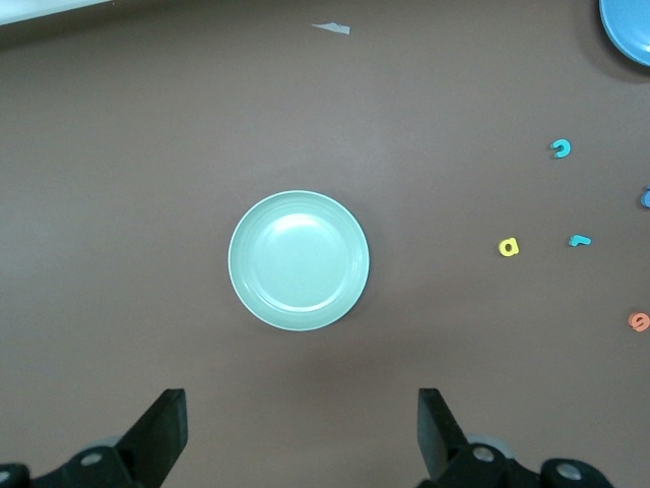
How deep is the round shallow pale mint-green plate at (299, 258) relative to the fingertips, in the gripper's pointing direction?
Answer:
406 mm
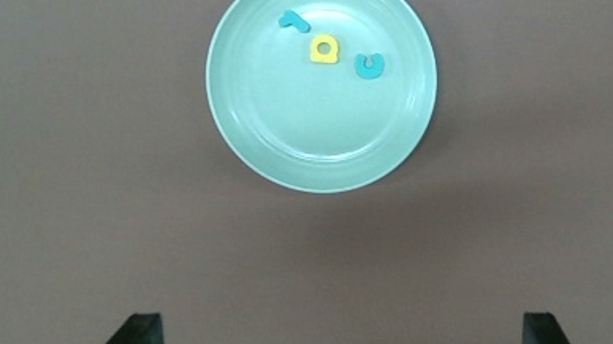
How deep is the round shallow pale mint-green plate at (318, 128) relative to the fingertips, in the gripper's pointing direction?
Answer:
382 mm
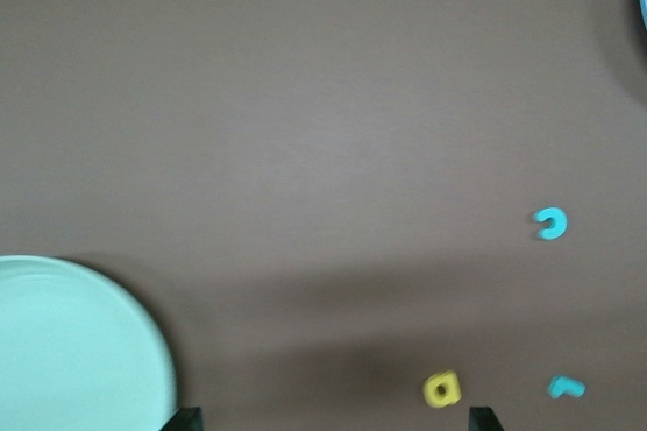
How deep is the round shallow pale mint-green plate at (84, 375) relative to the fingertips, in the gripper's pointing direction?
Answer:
170 mm
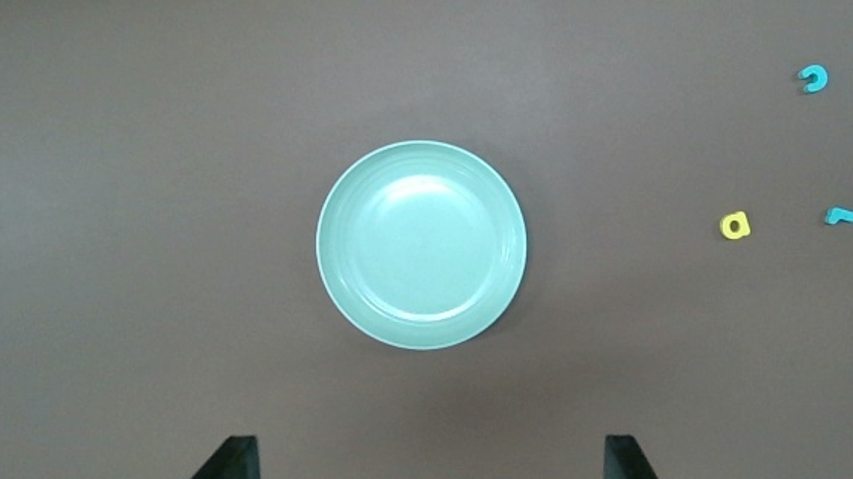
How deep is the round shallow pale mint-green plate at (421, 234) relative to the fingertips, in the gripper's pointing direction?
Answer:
405 mm
